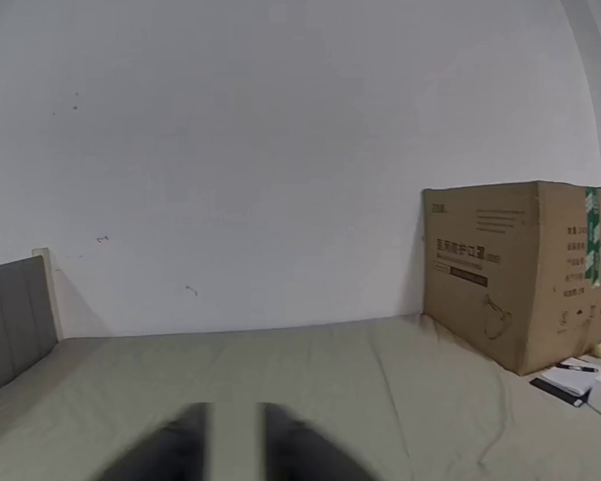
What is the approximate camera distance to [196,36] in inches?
42.15

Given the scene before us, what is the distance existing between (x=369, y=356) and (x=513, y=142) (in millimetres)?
1165

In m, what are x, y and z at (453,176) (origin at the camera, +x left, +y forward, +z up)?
(-0.636, 1.268, 0.263)

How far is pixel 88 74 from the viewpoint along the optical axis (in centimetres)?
101.6

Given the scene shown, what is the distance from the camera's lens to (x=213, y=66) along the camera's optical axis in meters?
1.09

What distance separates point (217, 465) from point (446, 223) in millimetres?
1033

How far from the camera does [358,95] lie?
118.1 cm

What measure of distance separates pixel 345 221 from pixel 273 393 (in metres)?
0.69

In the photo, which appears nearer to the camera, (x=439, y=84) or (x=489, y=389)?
(x=489, y=389)

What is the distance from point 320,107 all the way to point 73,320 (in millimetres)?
1285

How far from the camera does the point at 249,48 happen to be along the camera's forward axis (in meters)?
1.11

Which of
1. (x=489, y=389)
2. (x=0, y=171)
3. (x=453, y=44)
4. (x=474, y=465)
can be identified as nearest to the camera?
(x=474, y=465)

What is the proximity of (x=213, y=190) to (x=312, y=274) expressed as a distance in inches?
18.45

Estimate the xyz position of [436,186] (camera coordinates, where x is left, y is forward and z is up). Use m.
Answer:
(-0.550, 1.261, 0.220)

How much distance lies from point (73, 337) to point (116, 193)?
0.63 m

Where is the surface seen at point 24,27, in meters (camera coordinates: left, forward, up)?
(1.190, 0.929, 1.043)

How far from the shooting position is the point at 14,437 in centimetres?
42.3

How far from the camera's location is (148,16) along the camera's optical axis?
40.61 inches

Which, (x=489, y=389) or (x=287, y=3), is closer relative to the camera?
(x=489, y=389)

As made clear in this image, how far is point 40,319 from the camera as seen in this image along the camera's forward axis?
35.68 inches

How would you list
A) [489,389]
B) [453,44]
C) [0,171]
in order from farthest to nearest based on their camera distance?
[453,44], [0,171], [489,389]

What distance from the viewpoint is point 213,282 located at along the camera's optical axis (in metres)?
1.16

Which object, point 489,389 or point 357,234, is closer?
point 489,389
